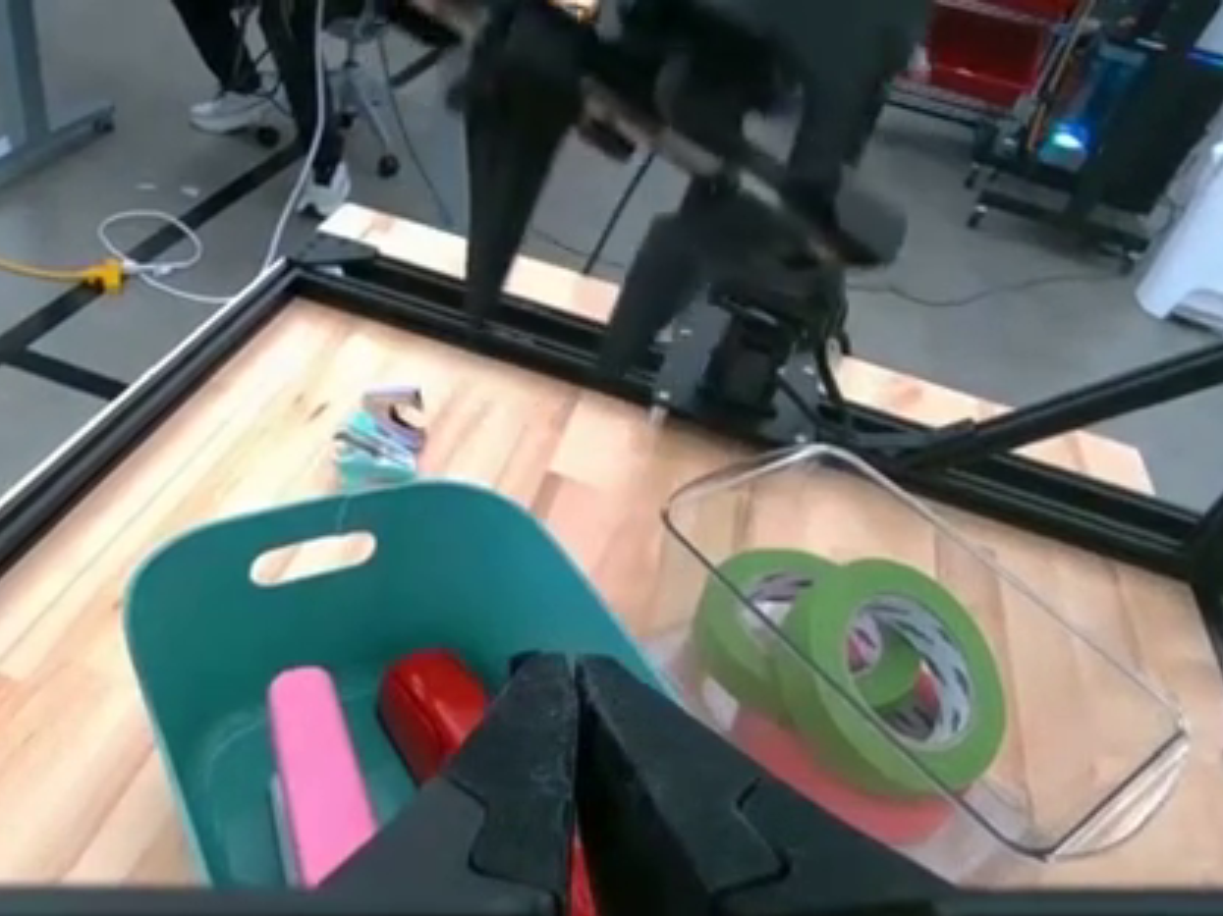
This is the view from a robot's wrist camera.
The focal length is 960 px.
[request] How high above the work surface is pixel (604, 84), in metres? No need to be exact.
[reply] 0.32
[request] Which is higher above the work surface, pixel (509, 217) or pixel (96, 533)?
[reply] pixel (509, 217)
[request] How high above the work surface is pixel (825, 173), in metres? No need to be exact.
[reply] 0.31
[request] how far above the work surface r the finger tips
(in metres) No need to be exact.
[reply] 0.32
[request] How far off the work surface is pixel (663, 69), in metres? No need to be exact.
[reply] 0.33
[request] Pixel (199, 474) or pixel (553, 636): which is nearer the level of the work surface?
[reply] pixel (199, 474)
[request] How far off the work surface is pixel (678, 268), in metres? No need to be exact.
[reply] 0.28
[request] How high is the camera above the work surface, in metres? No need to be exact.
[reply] 0.41
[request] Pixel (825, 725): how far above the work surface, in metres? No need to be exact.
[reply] 0.07
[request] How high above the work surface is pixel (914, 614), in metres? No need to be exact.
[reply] 0.08
